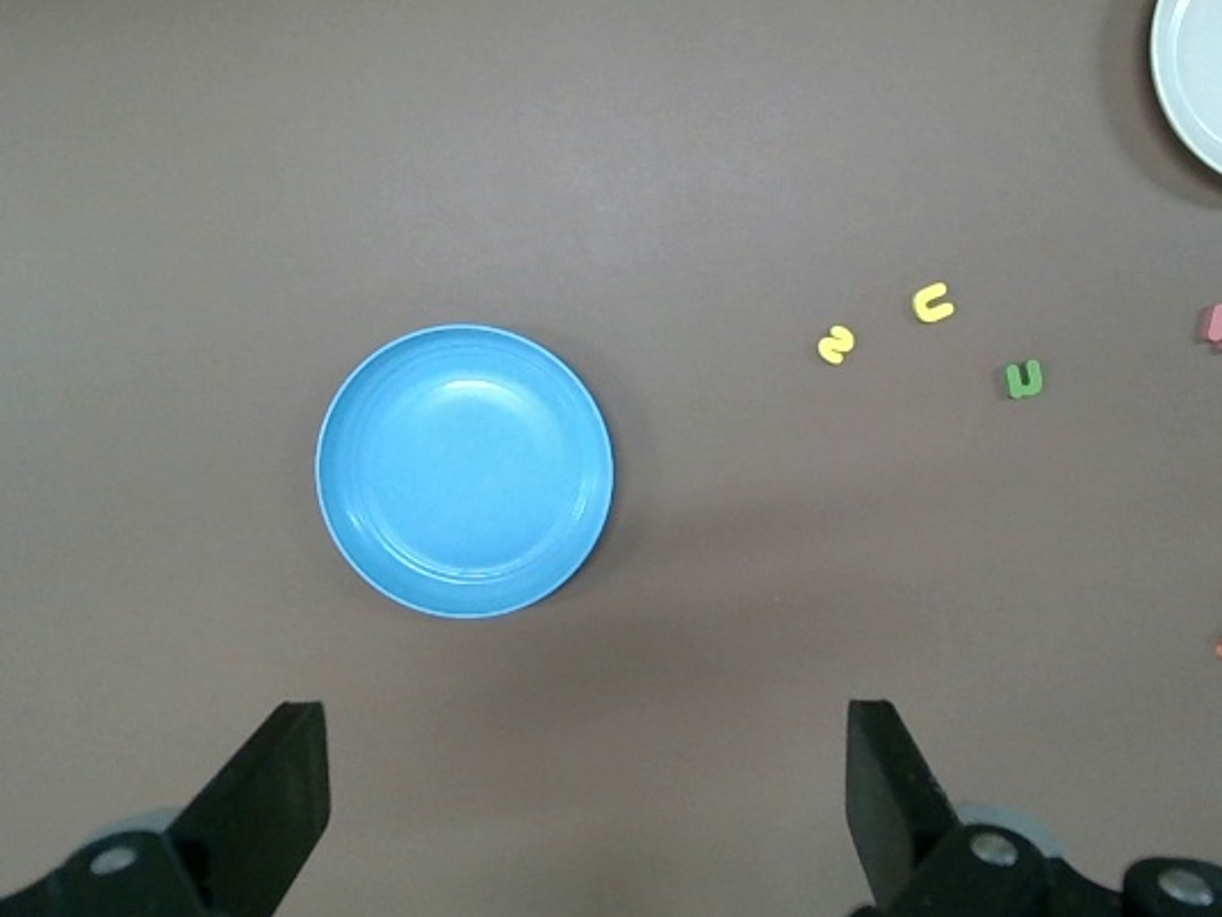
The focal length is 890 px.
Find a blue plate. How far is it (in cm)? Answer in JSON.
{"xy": [463, 461], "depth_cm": 60.6}
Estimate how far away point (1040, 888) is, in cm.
9.8
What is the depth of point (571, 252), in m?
0.604
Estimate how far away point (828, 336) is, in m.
0.605
